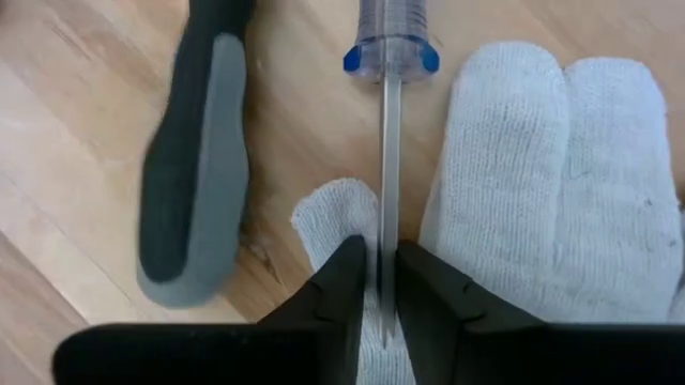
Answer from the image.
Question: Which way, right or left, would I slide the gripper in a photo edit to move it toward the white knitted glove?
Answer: right

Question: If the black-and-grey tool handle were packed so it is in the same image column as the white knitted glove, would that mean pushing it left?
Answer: no

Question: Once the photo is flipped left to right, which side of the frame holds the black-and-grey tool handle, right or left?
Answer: right

